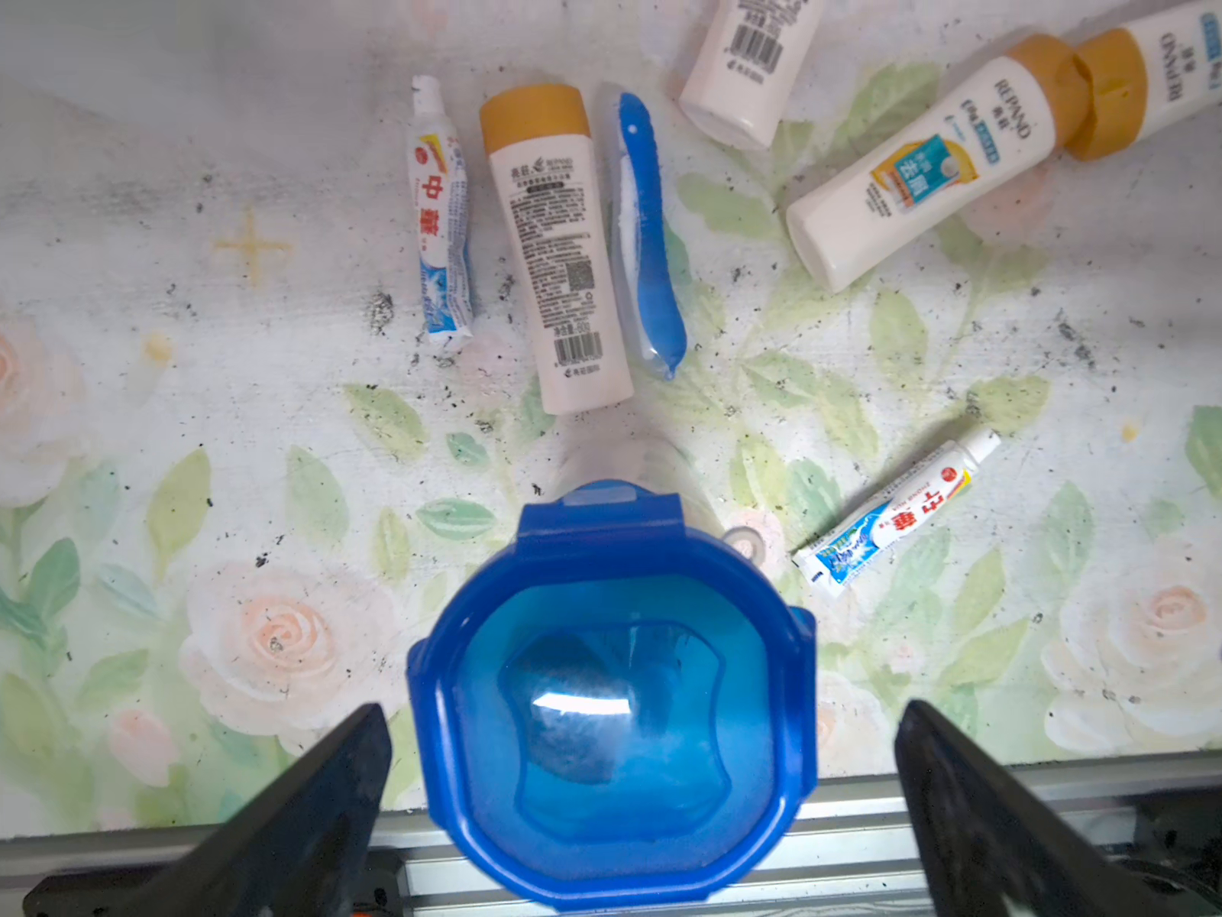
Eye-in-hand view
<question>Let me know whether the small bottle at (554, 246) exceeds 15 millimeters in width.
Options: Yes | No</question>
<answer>Yes</answer>
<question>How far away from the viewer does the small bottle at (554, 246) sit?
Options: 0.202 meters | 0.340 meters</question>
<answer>0.202 meters</answer>
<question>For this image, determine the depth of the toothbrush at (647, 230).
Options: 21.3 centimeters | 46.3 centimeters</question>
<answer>21.3 centimeters</answer>
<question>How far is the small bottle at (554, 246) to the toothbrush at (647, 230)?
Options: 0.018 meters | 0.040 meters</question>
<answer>0.040 meters</answer>
